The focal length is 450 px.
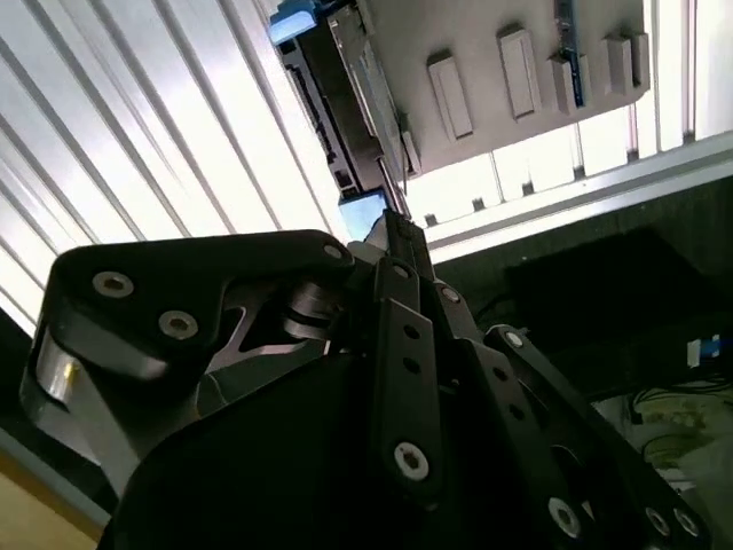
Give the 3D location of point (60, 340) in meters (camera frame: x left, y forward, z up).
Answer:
(0.050, 0.074, -0.011)

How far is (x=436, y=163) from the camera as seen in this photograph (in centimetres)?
33.8

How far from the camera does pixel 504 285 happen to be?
1375mm

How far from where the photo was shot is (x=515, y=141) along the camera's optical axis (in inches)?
12.90

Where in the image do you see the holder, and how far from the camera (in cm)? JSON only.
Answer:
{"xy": [515, 68], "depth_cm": 29.3}

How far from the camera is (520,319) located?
1202 mm

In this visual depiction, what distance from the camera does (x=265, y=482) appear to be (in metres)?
0.06

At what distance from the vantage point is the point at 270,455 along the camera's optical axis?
64 mm

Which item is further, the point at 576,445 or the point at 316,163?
the point at 316,163

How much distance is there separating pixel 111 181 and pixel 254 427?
0.36 m

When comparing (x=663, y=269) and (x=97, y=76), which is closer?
(x=97, y=76)

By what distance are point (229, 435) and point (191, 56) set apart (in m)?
0.32

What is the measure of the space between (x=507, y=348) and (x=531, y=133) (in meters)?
0.26

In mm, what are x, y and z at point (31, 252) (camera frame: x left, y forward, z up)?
(295, 397, 18)

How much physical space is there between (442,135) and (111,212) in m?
0.28

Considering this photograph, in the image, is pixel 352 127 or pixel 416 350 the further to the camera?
pixel 352 127

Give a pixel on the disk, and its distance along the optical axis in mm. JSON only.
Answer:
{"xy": [357, 87], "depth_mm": 176}

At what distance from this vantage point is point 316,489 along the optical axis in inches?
2.46

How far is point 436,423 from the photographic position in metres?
0.07
